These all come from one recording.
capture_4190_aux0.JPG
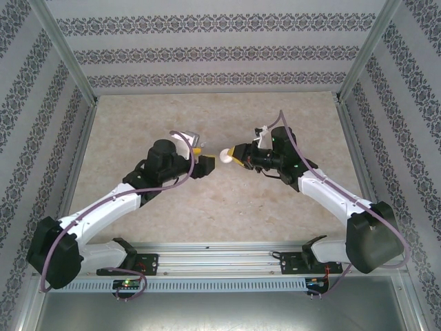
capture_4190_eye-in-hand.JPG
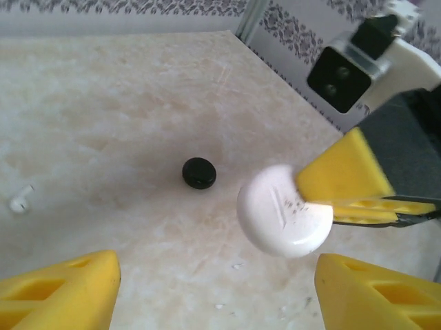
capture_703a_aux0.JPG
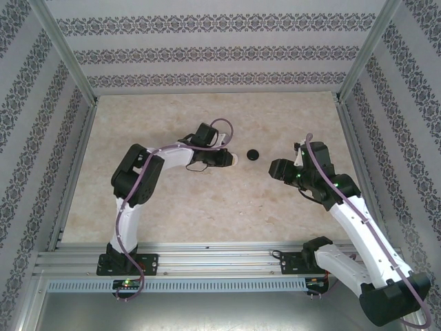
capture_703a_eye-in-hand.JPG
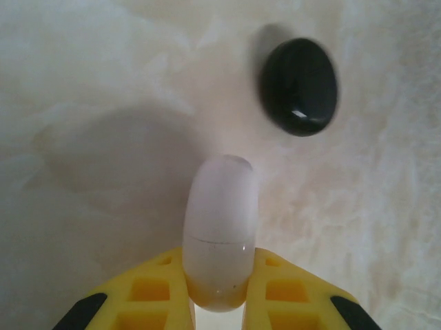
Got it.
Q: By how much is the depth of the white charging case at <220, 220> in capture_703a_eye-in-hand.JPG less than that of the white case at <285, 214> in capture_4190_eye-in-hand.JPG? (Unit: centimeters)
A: 6.3
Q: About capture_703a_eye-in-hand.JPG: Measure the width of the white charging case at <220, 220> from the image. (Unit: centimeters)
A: 1.9
